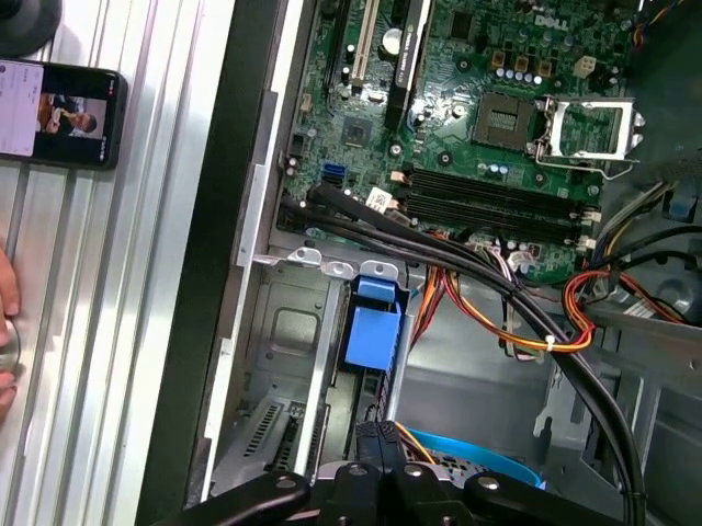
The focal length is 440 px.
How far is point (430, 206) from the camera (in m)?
0.33
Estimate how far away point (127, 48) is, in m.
0.35
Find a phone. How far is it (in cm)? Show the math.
Position in the image: (61, 112)
Opposite edges: (54, 164), (65, 65)
Apparent size = sqrt((65 - 54)^2 + (164 - 65)^2) = 100 px
Physical size ≈ 8.0 cm
Depth = focal length * physical size / apparent size = 440 * 8.0 / 100 = 35.2 cm
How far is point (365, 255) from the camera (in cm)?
34.8
